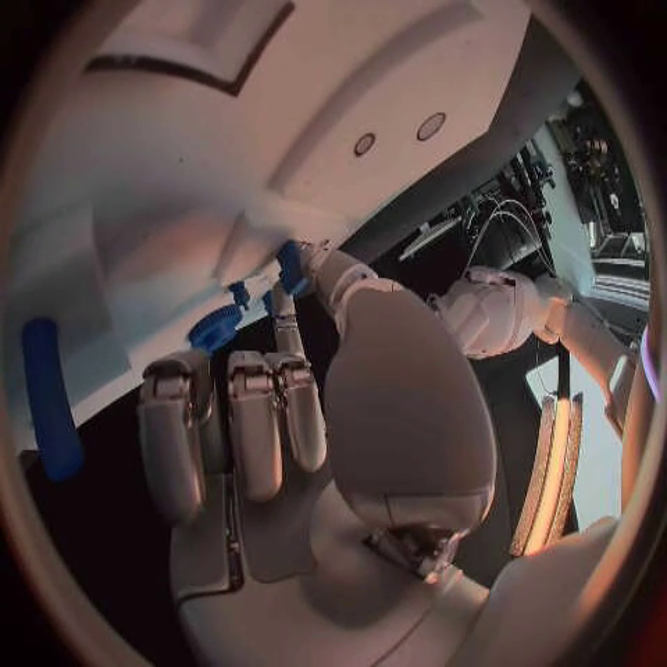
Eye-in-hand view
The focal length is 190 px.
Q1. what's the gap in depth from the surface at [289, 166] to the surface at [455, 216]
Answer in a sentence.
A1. The distance from the camera to the surface at [455, 216] exceeds that to the surface at [289, 166] by 101.9 centimetres.

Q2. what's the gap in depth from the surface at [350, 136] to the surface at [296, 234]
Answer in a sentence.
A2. The distance from the camera to the surface at [296, 234] exceeds that to the surface at [350, 136] by 6.0 centimetres.

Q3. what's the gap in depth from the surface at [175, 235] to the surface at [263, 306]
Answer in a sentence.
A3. The distance from the camera to the surface at [263, 306] exceeds that to the surface at [175, 235] by 20.4 centimetres.

